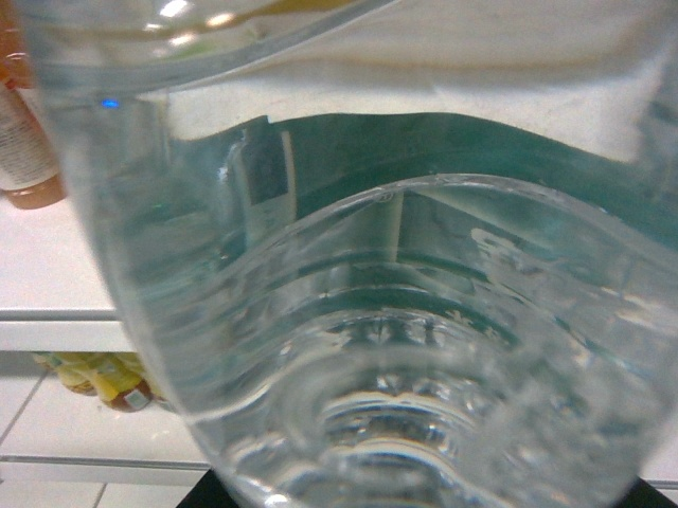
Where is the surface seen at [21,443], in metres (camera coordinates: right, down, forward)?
(-0.424, 0.236, 0.547)

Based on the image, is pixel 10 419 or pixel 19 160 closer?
pixel 19 160

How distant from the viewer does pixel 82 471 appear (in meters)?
0.517

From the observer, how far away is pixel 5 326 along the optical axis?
0.309m

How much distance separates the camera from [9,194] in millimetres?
390

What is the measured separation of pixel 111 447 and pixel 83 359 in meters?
0.130

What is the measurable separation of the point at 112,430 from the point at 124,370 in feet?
0.312

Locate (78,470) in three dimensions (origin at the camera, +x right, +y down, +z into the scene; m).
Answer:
(-0.331, 0.256, 0.517)

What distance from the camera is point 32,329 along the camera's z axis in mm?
308

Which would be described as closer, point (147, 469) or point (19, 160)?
point (19, 160)

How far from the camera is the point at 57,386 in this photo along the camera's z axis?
0.604m

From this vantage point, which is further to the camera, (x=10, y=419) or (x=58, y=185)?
(x=10, y=419)

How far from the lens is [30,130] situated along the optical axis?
0.357 metres

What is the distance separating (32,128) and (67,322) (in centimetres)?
18.3

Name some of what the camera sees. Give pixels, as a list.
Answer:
- clear water bottle (403, 318)

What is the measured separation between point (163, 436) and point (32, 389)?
0.772ft

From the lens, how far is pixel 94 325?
0.967 ft

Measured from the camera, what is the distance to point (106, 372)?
1.662 ft
